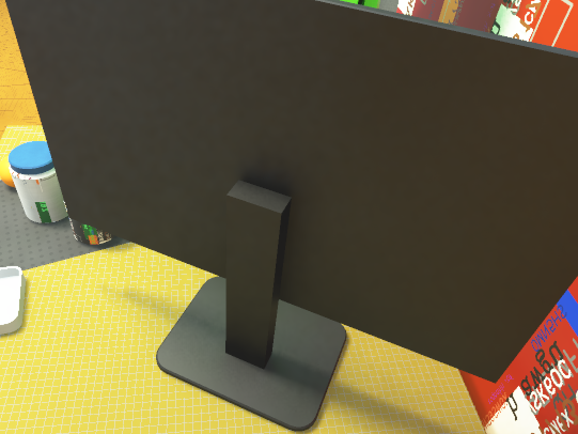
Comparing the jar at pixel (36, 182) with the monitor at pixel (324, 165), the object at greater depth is the jar.
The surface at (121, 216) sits 58.2 cm from the camera.
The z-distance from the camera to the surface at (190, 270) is 74.3 cm.
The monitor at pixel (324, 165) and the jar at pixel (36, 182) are 50.8 cm apart.
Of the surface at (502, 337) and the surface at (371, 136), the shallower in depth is the surface at (371, 136).
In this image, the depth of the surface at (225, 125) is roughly 43.7 cm.
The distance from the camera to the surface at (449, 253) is 43.1 cm.
